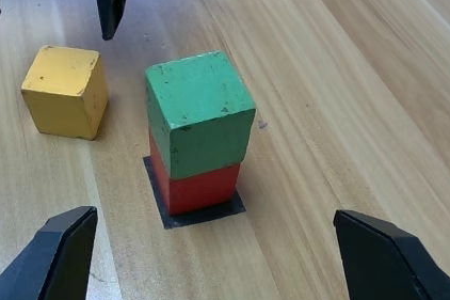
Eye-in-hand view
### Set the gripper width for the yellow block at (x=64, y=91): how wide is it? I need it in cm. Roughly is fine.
6

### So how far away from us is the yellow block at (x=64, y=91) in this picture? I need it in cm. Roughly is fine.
24

